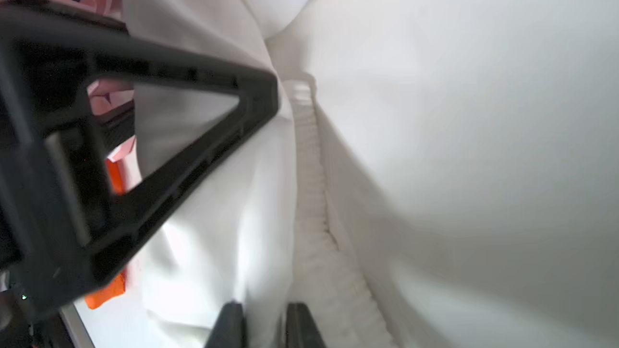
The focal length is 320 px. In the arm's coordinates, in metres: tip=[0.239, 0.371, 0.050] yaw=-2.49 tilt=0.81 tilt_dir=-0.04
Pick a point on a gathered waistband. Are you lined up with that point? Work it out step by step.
Gathered waistband: at (318, 199)
Going straight down, the gripper lands at: (264, 319)
Offset right in the image ≈ -0.002 m
Offset up in the image ≈ 0.028 m
Image right, in the arm's axes = (cos(yaw), sin(yaw)) = (cos(-2.49), sin(-2.49)) = (-0.795, -0.606)
Image up, in the arm's axes = (-sin(yaw), cos(yaw)) = (0.606, -0.795)
Move = offset right * image right + offset up * image up = -0.002 * (-0.795, -0.606) + 0.028 * (0.606, -0.795) = (0.019, -0.021) m
Goal = tip + move = (0.239, 0.371) + (0.019, -0.021) = (0.258, 0.350) m
Distance to move = sqrt(0.019^2 + (-0.021)^2) = 0.028 m
Lined up (within 0.02 m)? 0.028 >= 0.02, so no
